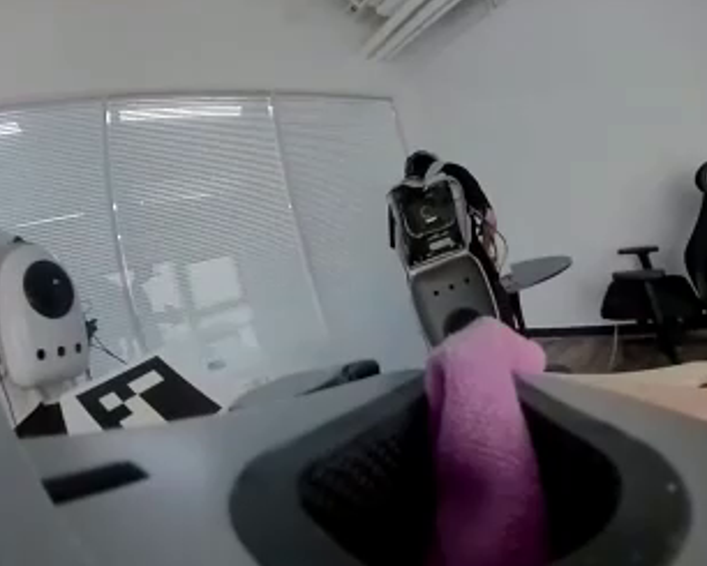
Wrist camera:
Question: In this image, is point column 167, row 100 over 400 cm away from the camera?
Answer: nope

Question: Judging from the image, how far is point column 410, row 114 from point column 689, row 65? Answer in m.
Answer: Roughly 2.252 m in a straight line.

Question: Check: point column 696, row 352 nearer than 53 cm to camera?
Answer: nope

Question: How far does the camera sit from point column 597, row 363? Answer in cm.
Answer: The depth is 175.0 cm.

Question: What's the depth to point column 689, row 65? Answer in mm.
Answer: Roughly 1019 mm from the viewpoint.

